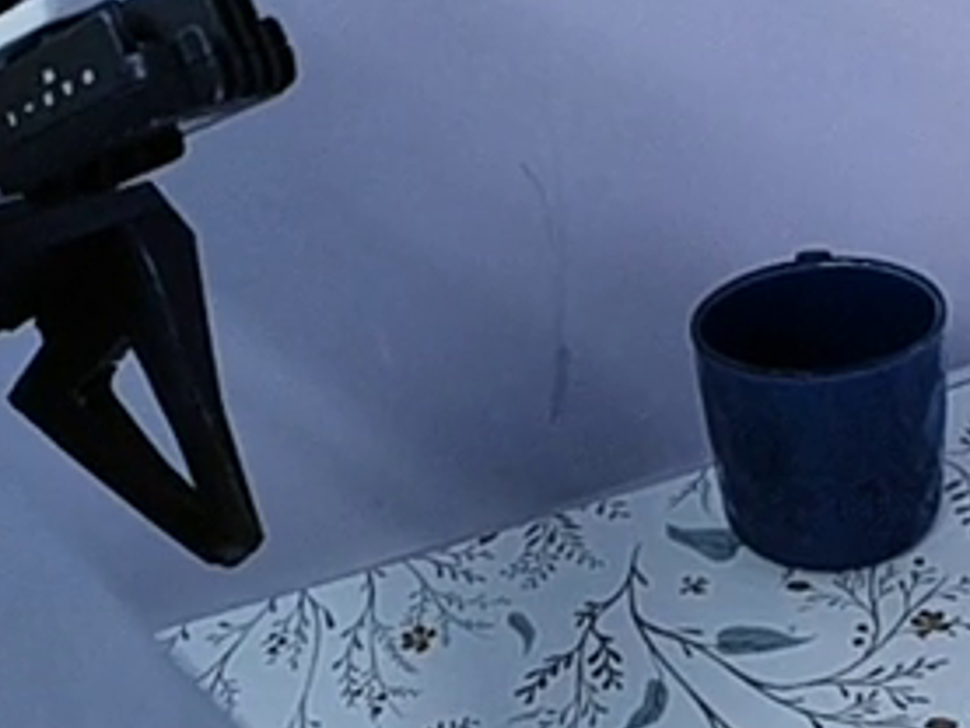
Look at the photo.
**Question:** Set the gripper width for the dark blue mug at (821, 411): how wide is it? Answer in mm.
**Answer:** about 83mm

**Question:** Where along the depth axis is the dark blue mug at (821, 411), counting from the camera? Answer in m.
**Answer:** about 0.368m

